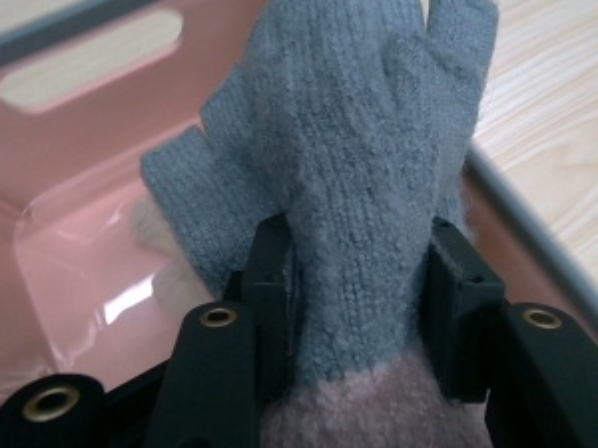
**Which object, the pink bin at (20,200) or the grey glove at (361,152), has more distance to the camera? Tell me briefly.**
The pink bin is further away.

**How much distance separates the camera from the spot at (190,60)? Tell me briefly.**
Estimated at 8.5 inches.

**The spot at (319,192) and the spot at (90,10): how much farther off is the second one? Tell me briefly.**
3.1 inches more distance.

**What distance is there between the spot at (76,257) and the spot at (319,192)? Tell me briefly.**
My estimate is 7.4 inches.

